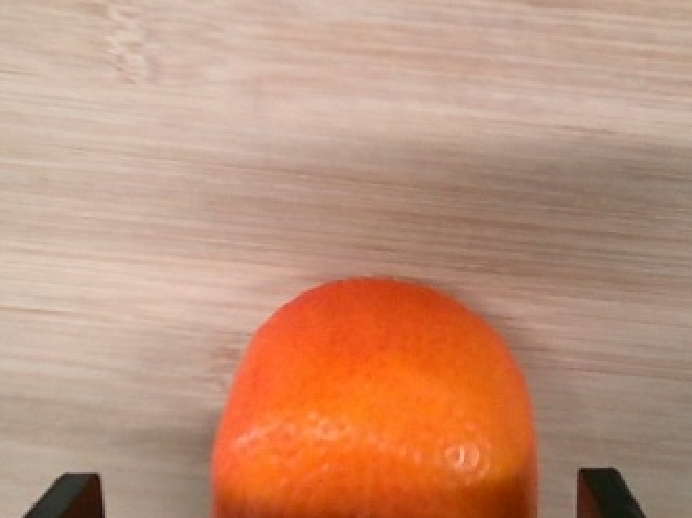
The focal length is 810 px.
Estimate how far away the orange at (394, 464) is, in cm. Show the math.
Real size ≈ 6.1 cm
Opposite edges: (214, 464), (536, 464)
Size in pixels = 536 − 214 = 322 px
Depth = focal length × real size / size in pixels = 810 × 6.1 / 322 = 15.3 cm
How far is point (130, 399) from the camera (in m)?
0.197
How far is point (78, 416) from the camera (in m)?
0.200
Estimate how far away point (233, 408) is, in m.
0.156
